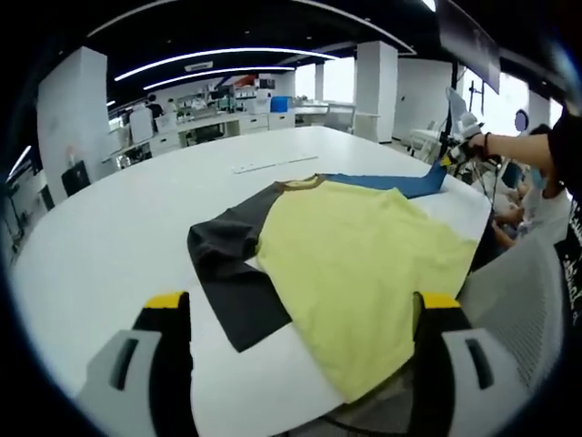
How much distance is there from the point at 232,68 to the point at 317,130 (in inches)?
255.46

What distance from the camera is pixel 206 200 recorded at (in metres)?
0.419

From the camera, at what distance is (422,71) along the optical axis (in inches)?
121.93

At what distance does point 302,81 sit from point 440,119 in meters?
5.166

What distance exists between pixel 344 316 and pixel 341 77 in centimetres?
649.7

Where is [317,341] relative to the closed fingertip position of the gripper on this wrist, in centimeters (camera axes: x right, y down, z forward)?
(2.2, 8.4, 4.7)

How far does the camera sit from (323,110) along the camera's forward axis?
304.1cm

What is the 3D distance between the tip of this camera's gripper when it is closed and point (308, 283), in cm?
11.8

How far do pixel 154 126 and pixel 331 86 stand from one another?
5521mm

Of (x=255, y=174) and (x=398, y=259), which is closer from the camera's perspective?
(x=398, y=259)

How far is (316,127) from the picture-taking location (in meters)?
1.209

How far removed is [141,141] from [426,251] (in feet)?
8.660

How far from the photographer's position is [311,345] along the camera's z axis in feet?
0.552

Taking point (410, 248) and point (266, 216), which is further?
point (266, 216)

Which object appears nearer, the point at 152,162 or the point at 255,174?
the point at 255,174

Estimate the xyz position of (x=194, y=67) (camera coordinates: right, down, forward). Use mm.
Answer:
(-3328, -4658, 4048)

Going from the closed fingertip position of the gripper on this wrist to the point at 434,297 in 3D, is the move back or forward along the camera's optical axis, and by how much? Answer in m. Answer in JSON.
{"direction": "back", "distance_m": 0.044}

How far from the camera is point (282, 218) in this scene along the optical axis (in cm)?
35.3

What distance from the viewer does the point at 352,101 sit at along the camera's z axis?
4.803m

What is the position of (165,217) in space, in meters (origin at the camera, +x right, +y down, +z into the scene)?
(-0.307, 0.005, 0.363)

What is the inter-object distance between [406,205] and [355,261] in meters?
0.222

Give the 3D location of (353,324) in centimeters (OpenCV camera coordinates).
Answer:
(6.2, 12.5, 18.7)

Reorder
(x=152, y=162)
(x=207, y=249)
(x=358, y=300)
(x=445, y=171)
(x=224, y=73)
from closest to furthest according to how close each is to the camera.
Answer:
(x=358, y=300) < (x=207, y=249) < (x=445, y=171) < (x=152, y=162) < (x=224, y=73)

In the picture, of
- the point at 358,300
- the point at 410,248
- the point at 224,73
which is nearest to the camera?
the point at 358,300

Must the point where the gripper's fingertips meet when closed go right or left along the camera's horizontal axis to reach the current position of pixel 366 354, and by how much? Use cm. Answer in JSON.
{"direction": "right", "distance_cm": 7.4}

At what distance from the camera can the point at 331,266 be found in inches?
10.28

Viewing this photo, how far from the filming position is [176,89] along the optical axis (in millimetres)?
4521
